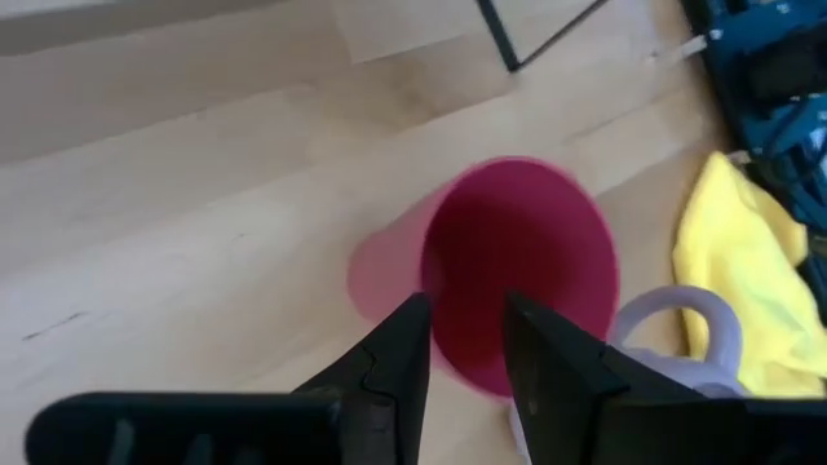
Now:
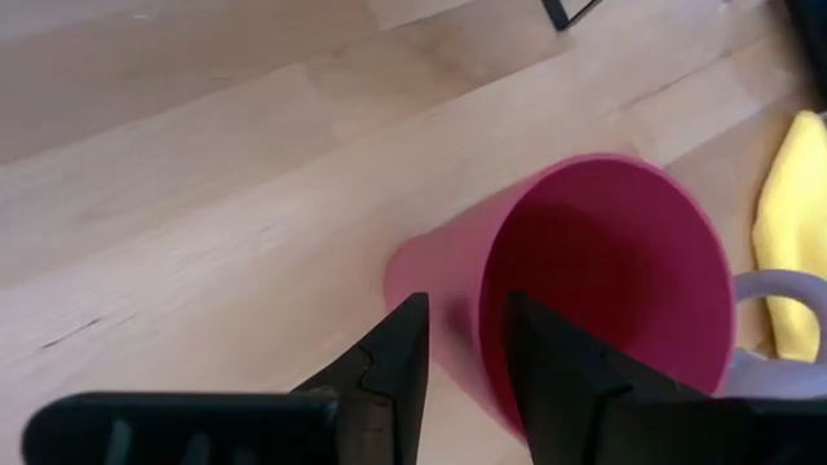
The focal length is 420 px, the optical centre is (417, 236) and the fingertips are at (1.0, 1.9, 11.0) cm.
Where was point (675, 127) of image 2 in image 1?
[610, 160]
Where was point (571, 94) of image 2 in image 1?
[520, 128]
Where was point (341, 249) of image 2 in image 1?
[309, 254]
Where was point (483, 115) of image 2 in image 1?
[440, 142]
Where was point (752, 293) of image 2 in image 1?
[662, 305]
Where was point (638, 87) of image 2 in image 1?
[579, 124]
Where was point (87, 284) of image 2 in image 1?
[72, 281]
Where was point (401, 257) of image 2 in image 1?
[362, 261]
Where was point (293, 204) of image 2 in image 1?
[266, 214]
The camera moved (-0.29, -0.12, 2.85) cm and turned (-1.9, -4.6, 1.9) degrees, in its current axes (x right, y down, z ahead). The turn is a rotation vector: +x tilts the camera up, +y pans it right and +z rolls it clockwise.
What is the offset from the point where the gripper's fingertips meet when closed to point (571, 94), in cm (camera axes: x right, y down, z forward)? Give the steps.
Same point in image 1: (520, 128)
Lens distortion: small, but the point shifts too little to triangulate reliably
Depth ≈ 26.7 cm
Right of the camera = (x - centre x) × depth / focal length = (571 - 417) × 26.7 / 420 = 9.8 cm
Down from the camera = (y - centre y) × depth / focal length = (94 - 236) × 26.7 / 420 = -9.0 cm
From the fingertips = (right, down, depth) - fingertips = (9.8, -9.0, 26.7) - (1.0, 1.9, 11.0) = (8.8, -10.9, 15.7) cm
Between the fingers? no
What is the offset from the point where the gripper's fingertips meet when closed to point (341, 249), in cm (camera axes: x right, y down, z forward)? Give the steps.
Same point in image 1: (309, 254)
Lens distortion: small
With the camera's turn undone = (309, 254) rotated by (1.9, 4.6, -1.9) degrees = (345, 243)
Shift in y = 243 - 249 = -6 px, too small to triangulate
Depth ≈ 21.4 cm
Right of the camera = (x - centre x) × depth / focal length = (341 - 417) × 21.4 / 420 = -3.9 cm
Down from the camera = (y - centre y) × depth / focal length = (249 - 236) × 21.4 / 420 = 0.7 cm
From the fingertips = (right, down, depth) - fingertips = (-3.9, 0.7, 21.4) - (1.0, 1.9, 11.0) = (-4.9, -1.2, 10.4) cm
Between the fingers? no
